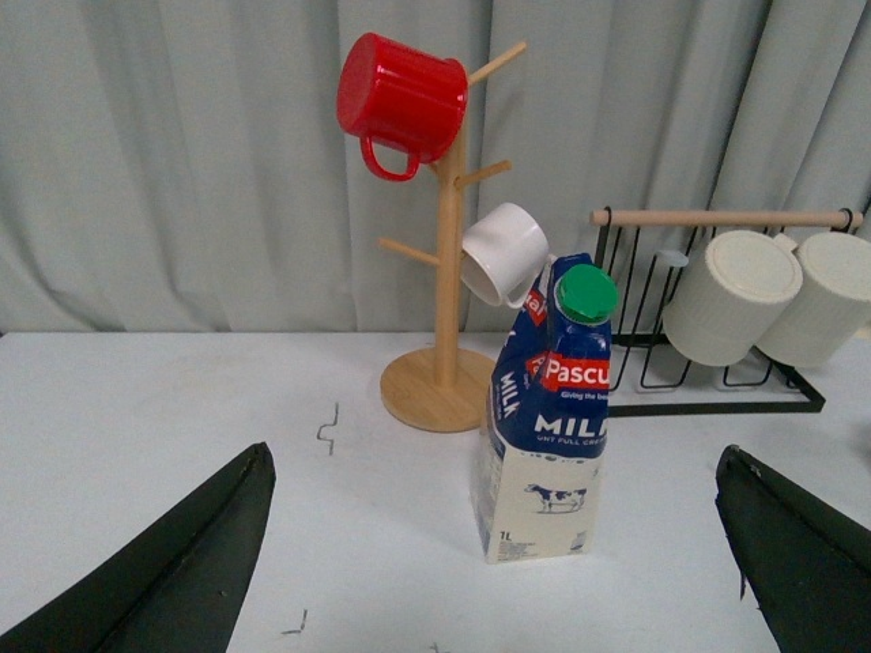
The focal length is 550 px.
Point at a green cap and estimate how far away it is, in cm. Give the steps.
Position in the image: (588, 298)
Endpoints: (565, 273), (608, 316)
Size in pixels = √((608 − 565)² + (316 − 273)²) = 61 px
Real size ≈ 3.1 cm
Distance from the camera = focal length × real size / size in pixels = 550 × 3.1 / 61 = 28.0 cm
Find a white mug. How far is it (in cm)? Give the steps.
Position in the image: (506, 250)
Endpoints: (479, 295), (526, 211)
Size in pixels = √((526 − 479)² + (295 − 211)²) = 96 px
Real size ≈ 8.4 cm
Distance from the camera = focal length × real size / size in pixels = 550 × 8.4 / 96 = 48.1 cm
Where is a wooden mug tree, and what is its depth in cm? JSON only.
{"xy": [433, 387], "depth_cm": 52.0}
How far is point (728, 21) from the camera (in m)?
0.445
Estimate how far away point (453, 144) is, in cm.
39.7
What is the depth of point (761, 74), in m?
0.472
